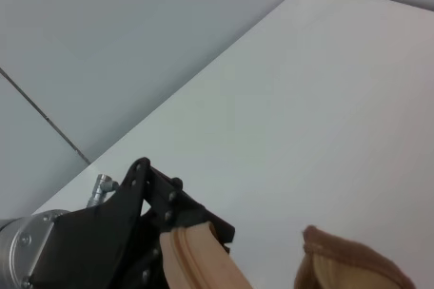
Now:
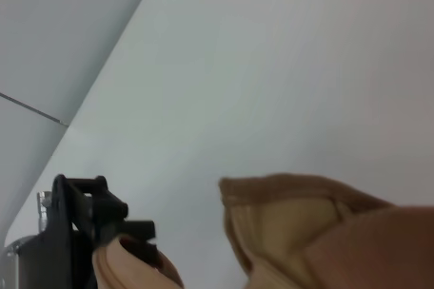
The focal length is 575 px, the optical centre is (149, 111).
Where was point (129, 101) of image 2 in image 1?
[159, 154]
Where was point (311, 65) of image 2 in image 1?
[358, 175]
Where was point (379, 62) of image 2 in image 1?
[430, 193]
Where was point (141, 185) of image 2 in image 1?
hidden
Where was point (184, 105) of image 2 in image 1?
[214, 175]
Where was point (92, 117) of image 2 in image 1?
[115, 158]
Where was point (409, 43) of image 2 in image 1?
out of view
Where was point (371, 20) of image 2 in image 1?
[431, 151]
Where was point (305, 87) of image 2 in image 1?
[346, 194]
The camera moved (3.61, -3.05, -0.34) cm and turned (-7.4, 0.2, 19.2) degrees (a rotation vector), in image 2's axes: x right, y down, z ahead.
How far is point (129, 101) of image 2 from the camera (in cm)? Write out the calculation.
Match in image 1: (159, 154)
Lens distortion: small
With the camera's turn undone = (159, 154) rotated by (7.4, -0.2, -19.2) degrees = (158, 76)
Parallax in x = 158 − 129 = 29 px
Pixels from centre = 158 − 149 = 9 px
Depth = (focal length × move right − pixels from centre × move ahead) / parallax = (575 × 3.61 − 9 × (-0.34)) / 29 = (2075.75 − (-3.06)) / 29 = 2078.81 / 29 = 71.7 cm
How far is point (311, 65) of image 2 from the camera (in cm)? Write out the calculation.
Match in image 1: (358, 175)
Lens distortion: small
With the camera's turn undone = (358, 175) rotated by (7.4, -0.2, -19.2) degrees = (353, 30)
Parallax in x = 353 − 311 = 42 px
Pixels from centre = 353 − 149 = 204 px
Depth = (focal length × move right − pixels from centre × move ahead) / parallax = (575 × 3.61 − 204 × (-0.34)) / 42 = (2075.75 − (-69.36)) / 42 = 2145.11 / 42 = 51.1 cm
